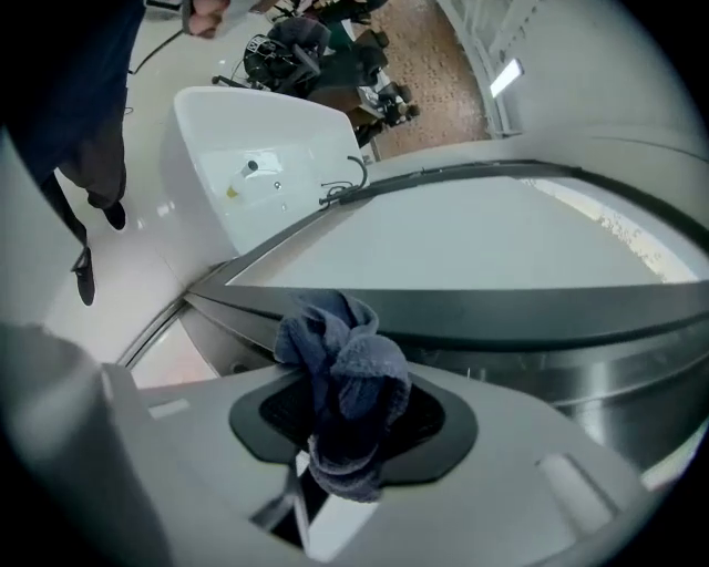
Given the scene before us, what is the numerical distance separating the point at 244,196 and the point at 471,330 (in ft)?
3.931

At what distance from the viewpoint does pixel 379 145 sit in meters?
2.924

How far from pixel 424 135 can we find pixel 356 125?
175.3cm

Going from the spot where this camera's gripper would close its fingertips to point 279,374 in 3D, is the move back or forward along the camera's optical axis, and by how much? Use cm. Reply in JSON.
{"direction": "back", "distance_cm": 3.5}

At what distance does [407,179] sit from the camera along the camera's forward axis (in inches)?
55.92

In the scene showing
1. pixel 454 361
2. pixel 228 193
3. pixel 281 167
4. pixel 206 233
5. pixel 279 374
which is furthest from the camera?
pixel 281 167

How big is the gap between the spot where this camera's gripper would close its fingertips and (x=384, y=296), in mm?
95

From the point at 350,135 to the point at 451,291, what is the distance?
171.5cm

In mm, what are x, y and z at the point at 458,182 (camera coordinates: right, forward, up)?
(817, 1093, 742)

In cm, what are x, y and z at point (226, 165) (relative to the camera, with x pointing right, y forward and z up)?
(-75.2, 73.0, 65.0)

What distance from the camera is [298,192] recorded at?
3.997 feet

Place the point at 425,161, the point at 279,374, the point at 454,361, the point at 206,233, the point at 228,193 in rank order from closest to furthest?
the point at 279,374 → the point at 454,361 → the point at 206,233 → the point at 228,193 → the point at 425,161

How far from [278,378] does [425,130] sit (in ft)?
12.931

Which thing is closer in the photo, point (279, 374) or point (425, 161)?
point (279, 374)

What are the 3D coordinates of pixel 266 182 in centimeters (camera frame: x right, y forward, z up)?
(-61.6, 99.9, 65.7)

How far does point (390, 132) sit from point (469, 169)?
8.293ft

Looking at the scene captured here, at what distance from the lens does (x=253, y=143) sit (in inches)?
32.88

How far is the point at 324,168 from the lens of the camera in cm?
136.1

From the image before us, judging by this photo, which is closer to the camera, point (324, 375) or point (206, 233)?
point (324, 375)

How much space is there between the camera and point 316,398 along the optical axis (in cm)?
8.0

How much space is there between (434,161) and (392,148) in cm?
151.1

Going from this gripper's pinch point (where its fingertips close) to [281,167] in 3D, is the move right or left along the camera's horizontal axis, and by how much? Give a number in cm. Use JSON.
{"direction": "left", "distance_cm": 55.2}

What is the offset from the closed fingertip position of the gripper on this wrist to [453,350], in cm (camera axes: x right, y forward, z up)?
(8.9, 1.3, -0.9)

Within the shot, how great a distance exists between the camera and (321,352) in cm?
8.5

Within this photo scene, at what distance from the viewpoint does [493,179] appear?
3.073ft

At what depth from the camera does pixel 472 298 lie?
5.55 inches

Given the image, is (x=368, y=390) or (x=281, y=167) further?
(x=281, y=167)
